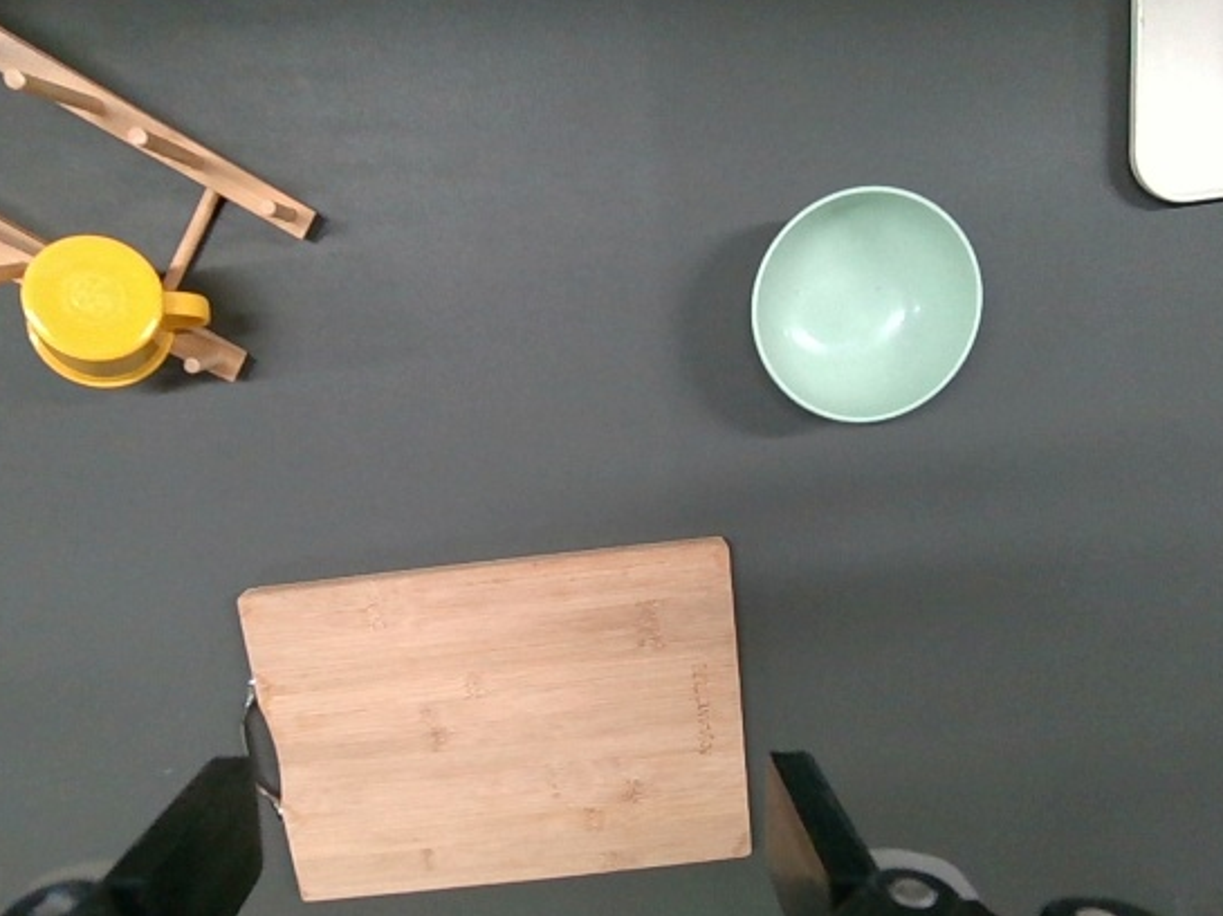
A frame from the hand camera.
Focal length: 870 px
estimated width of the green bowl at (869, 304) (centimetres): 13
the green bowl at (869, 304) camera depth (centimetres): 54
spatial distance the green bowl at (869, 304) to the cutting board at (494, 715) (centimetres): 37
